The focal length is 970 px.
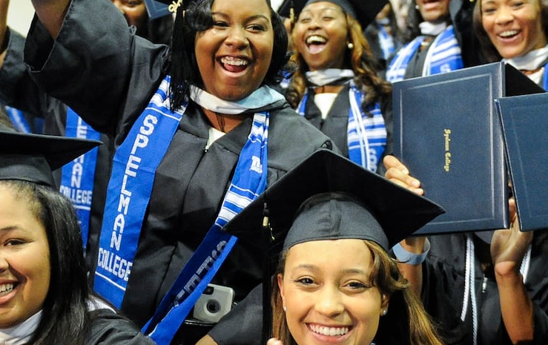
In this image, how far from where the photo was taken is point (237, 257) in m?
2.79

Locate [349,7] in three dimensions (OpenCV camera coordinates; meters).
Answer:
(0.36, -0.78, 4.61)

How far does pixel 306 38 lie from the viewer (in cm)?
451

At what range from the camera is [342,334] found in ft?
6.84

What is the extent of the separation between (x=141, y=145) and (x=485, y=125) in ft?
3.19

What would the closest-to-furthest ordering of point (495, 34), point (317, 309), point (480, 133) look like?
point (317, 309) → point (480, 133) → point (495, 34)

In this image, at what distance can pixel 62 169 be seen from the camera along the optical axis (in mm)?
3774

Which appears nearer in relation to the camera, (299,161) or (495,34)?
(299,161)

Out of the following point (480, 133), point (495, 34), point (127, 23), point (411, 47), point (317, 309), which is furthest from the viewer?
point (411, 47)

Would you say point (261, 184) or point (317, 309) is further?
point (261, 184)

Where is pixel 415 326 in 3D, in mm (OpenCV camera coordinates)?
(321, 348, 2228)

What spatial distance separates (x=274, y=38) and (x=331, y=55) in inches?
61.3

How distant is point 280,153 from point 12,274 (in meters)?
0.91

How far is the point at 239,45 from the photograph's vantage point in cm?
275

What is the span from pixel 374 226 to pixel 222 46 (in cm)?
83

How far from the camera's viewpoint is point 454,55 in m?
4.48

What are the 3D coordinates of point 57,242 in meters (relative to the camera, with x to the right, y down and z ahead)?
(-0.50, 0.16, 2.24)

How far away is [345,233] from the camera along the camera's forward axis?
84.9 inches

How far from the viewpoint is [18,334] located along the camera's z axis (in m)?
2.20

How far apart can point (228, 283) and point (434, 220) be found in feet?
2.24

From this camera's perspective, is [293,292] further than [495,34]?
No

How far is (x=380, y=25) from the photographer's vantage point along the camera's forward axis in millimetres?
7289

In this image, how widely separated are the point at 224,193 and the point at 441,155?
0.61m
